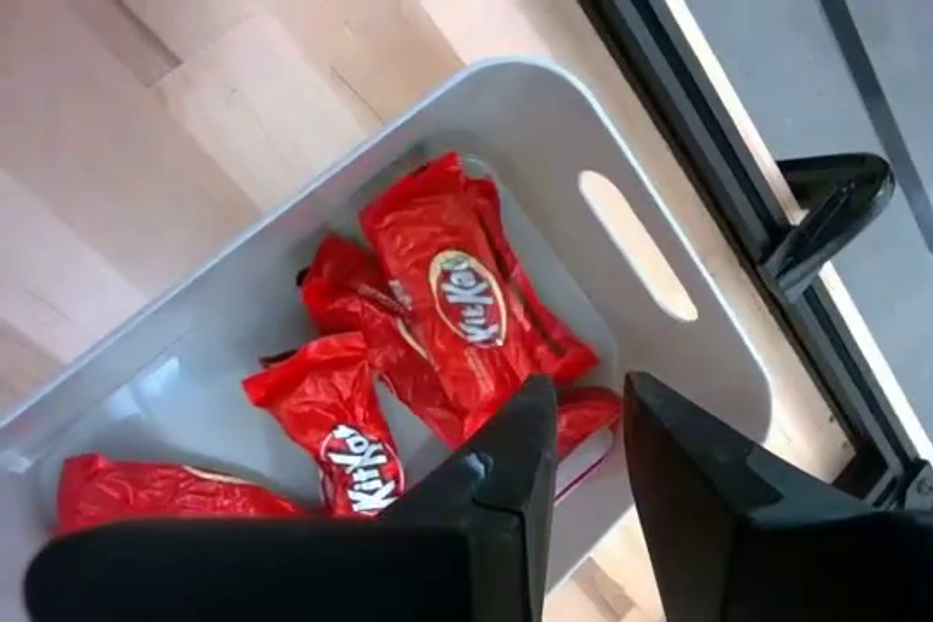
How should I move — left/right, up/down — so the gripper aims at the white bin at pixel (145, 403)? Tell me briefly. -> You'd go 13.6 cm left and 3.4 cm down.
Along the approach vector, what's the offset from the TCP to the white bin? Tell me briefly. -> 5.6 cm along the approach axis.
